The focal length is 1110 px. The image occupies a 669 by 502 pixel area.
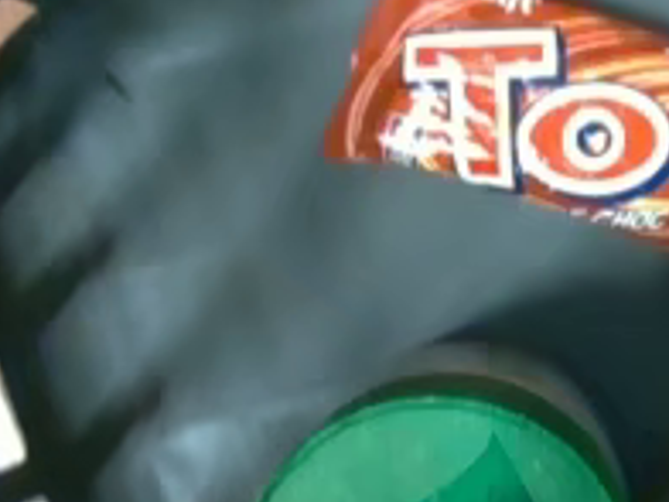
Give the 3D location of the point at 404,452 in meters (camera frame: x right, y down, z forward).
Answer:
(0.011, 0.031, 0.173)

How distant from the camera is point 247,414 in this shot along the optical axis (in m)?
0.269

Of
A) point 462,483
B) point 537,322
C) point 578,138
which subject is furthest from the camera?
point 537,322

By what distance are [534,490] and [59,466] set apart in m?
0.135

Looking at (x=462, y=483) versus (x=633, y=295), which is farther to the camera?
(x=633, y=295)

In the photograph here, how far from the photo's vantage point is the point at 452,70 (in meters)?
0.242

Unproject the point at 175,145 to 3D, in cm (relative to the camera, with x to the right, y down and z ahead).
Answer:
(-3.4, -2.4, 27.1)

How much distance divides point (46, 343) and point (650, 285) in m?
0.139

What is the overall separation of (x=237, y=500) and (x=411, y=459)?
107 mm

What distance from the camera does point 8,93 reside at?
0.269 meters

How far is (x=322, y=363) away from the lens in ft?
0.872

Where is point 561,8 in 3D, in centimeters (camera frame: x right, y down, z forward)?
(4.8, -5.2, 23.7)

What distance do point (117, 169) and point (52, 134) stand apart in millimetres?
15

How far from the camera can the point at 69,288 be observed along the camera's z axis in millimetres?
275

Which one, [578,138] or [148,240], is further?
[148,240]

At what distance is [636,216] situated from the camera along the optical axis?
23.4 centimetres

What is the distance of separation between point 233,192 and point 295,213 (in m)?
0.015

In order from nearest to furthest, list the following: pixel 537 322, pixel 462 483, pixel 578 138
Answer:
pixel 462 483 < pixel 578 138 < pixel 537 322

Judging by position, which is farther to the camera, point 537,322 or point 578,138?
point 537,322

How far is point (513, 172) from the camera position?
9.42 inches

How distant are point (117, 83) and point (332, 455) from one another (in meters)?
0.127

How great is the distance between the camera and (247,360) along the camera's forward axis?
26.9 centimetres

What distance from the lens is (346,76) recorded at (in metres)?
0.262
